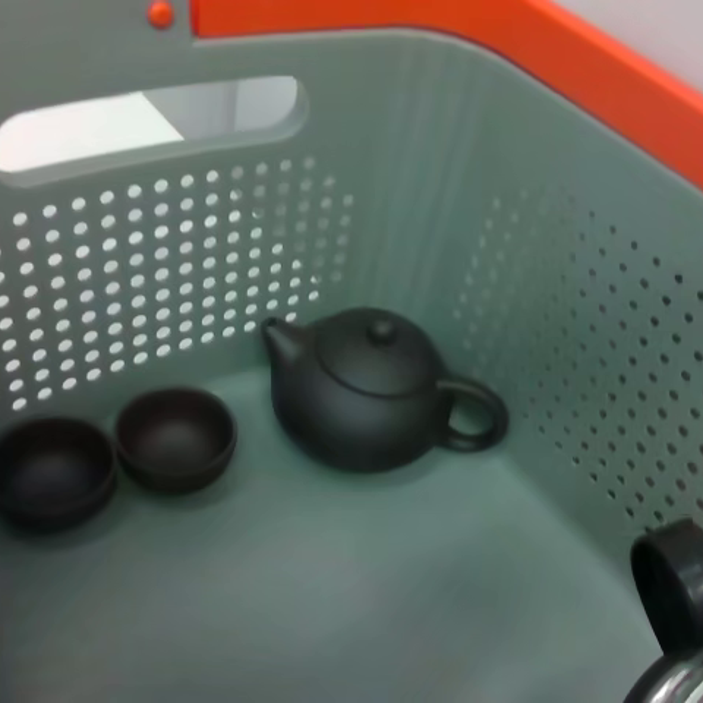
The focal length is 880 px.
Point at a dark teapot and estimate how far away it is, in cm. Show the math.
Position in the image: (363, 388)
Endpoints: (273, 400), (468, 379)
Apparent size = √((468 − 273)² + (400 − 379)²) = 196 px
Physical size ≈ 8.6 cm
Distance from the camera = focal length × physical size ÷ apparent size = 880 × 8.6 ÷ 196 = 38.6 cm
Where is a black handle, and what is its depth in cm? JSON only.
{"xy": [454, 440], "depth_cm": 40.1}
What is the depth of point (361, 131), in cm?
35.0
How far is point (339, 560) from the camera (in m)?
0.358
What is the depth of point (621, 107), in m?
0.302
